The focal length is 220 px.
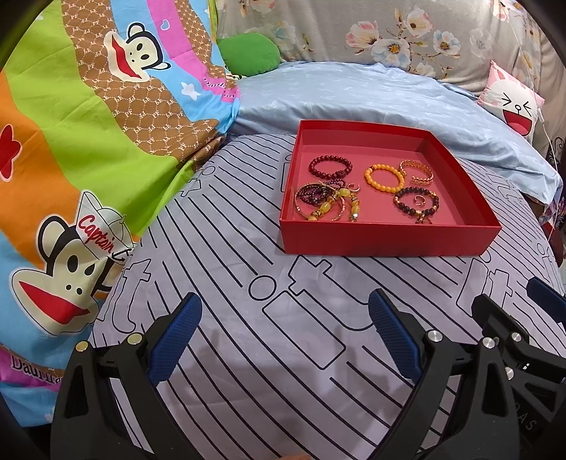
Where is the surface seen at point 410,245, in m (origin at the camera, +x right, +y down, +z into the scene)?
(0.122, 0.015, 0.182)

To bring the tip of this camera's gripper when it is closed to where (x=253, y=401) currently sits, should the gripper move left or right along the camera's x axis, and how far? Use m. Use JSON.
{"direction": "left", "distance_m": 0.023}

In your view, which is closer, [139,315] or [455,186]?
[139,315]

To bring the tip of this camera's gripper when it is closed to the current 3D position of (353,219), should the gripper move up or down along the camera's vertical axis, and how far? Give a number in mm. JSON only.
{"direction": "up", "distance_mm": 46}

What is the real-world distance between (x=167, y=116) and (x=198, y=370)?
1.462 ft

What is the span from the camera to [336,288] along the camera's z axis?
188mm

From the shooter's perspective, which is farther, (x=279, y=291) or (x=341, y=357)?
(x=279, y=291)

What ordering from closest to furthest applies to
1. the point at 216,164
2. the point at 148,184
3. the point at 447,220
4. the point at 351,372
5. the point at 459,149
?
the point at 351,372 < the point at 447,220 < the point at 148,184 < the point at 216,164 < the point at 459,149

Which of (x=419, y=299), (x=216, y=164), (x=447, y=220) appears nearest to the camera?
(x=419, y=299)

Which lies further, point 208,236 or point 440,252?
point 208,236

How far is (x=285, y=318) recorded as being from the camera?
175 mm

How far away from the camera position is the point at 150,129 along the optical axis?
0.334 metres

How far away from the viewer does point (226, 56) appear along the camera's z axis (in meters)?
0.734

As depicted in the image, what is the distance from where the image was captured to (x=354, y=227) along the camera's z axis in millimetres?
174

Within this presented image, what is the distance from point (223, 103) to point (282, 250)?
1.489 ft

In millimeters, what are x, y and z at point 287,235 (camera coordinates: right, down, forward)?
(4, 5, 195)

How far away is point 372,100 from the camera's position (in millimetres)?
457

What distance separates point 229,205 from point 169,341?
0.224 m

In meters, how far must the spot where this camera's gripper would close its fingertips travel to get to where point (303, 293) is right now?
0.065

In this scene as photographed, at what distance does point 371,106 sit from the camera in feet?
1.380

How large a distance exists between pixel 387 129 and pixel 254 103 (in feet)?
1.061

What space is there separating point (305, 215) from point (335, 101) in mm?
370

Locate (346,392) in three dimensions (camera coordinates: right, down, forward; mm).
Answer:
(48, 124, 127)

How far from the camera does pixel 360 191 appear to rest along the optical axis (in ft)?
0.892

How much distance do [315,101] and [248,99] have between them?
17.9 centimetres

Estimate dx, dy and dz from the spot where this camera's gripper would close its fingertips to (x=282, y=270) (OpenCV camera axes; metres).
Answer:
(-0.001, 0.004, 0.076)

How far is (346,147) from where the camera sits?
0.351 metres
